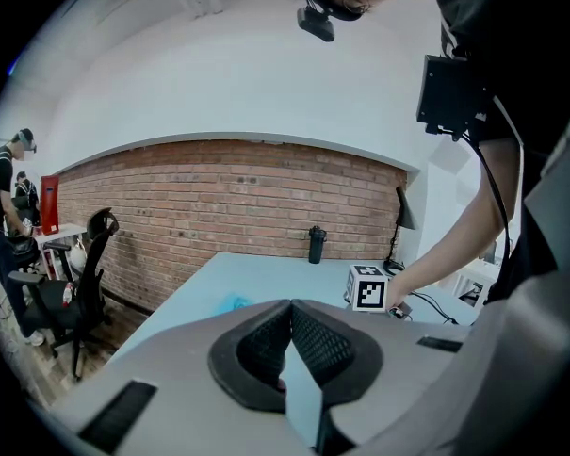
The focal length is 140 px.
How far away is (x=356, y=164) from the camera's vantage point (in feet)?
2.525

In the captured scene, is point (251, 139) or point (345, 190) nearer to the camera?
point (251, 139)

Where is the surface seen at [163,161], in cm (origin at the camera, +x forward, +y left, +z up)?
(71.5, 78.6, 42.7)

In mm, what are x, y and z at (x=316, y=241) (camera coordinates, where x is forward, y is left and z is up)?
(753, -167, -74)

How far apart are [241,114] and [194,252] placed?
2.761 ft

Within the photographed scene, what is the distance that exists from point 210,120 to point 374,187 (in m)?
1.016

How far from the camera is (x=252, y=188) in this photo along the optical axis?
0.776 metres

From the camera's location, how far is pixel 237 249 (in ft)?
2.732

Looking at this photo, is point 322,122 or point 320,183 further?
point 320,183

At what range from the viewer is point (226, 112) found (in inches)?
22.41

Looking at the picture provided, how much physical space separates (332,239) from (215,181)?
30.60 inches

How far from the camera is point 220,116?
572 millimetres

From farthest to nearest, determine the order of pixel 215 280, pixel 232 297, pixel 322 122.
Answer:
pixel 322 122, pixel 215 280, pixel 232 297

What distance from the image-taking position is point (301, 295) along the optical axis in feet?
1.638

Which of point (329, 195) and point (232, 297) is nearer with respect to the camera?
point (232, 297)

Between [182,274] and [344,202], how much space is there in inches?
46.34

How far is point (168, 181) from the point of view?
74.2cm

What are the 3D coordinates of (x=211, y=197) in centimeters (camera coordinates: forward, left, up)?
(77.4, 42.9, 17.8)

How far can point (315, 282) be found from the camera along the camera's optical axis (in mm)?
595

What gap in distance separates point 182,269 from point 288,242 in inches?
29.78

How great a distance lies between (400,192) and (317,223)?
549 mm

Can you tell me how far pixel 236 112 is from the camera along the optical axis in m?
0.573

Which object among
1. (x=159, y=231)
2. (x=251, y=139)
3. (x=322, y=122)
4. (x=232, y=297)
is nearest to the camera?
(x=232, y=297)
